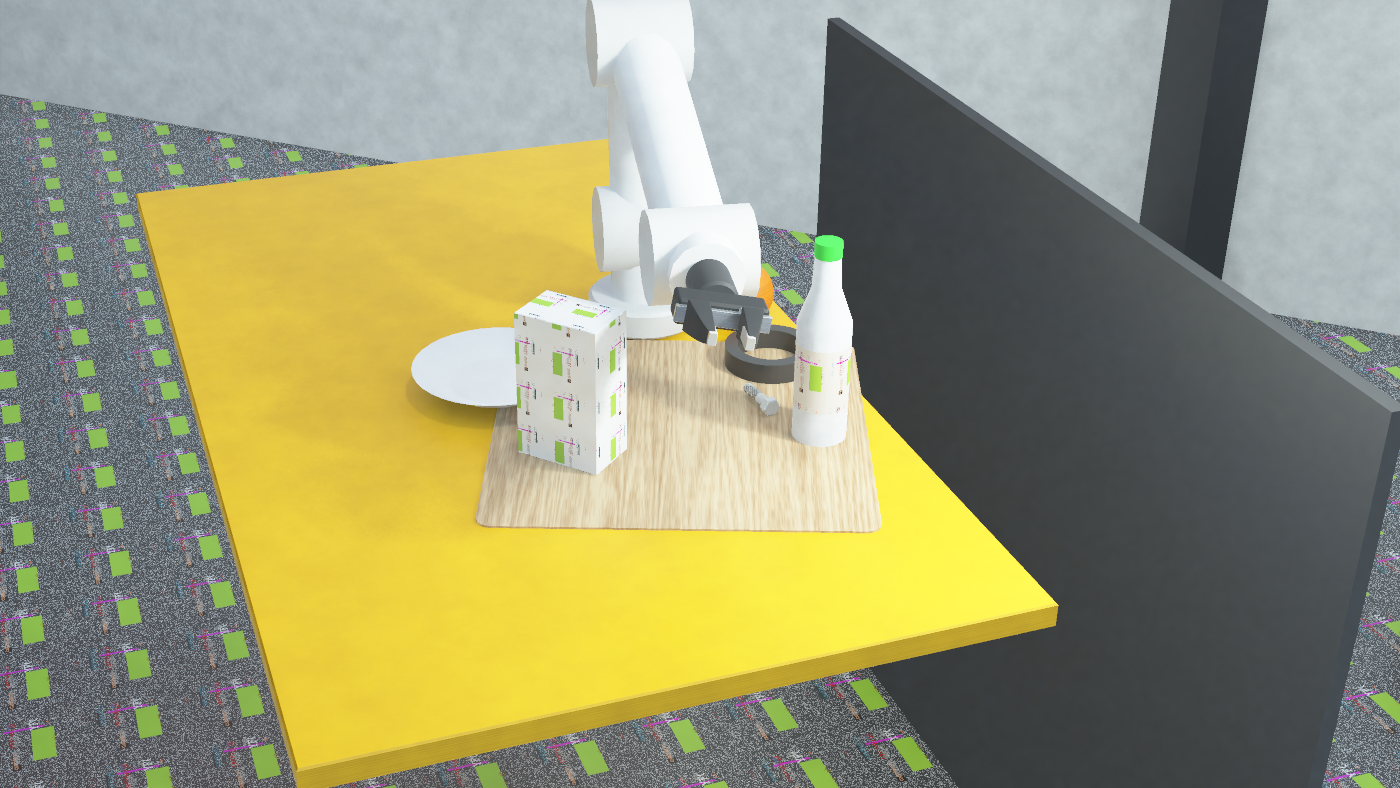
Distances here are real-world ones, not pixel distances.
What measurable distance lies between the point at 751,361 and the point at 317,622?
25.16 inches

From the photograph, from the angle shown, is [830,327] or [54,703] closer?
[830,327]

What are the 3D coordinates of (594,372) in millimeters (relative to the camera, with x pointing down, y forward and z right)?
(-22, 1885, -108)

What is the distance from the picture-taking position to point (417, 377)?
2081 millimetres

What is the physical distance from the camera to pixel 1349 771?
2916mm

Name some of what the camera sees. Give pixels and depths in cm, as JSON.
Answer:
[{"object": "box", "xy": [571, 381], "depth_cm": 190.5}]

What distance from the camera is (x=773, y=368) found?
6.955 ft

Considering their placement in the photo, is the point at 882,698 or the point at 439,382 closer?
the point at 439,382

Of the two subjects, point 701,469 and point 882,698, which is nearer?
point 701,469

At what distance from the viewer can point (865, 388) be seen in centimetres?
296.4

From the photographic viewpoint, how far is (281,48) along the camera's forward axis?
511.2cm

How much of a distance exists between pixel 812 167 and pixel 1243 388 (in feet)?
8.968

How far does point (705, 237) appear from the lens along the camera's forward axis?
1884 millimetres

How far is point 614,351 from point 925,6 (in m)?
2.676

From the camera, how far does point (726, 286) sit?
5.967 feet

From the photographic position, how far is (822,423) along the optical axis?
199.0 cm

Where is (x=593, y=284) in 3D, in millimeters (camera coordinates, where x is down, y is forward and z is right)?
(-136, 2282, -132)

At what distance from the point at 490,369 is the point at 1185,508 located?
826mm
